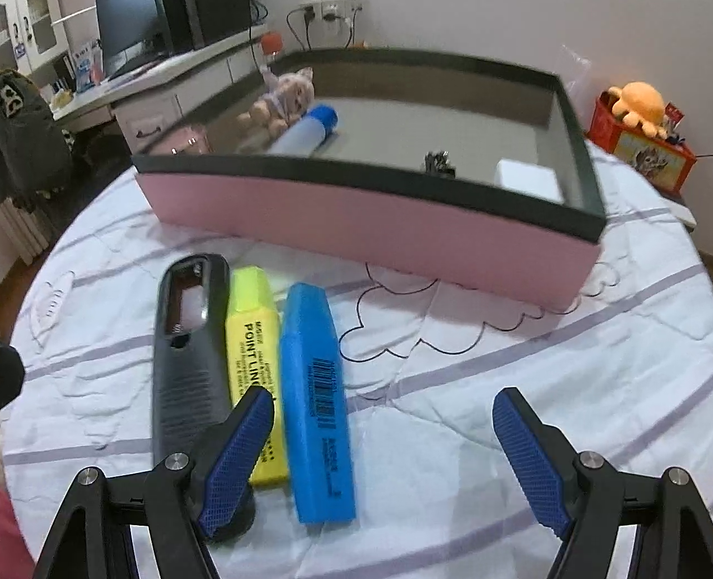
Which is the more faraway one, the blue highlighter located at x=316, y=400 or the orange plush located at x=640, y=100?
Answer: orange plush
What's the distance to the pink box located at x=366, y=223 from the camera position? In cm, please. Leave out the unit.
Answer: 15.8
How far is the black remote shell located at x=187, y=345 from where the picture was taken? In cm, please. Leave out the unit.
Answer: 14.1
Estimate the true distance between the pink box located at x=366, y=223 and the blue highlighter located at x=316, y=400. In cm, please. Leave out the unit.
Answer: 8.3
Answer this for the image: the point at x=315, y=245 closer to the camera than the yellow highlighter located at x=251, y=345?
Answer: no
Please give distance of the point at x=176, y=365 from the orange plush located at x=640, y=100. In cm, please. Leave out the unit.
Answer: 110.6
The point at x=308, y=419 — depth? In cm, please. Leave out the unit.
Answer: 11.4
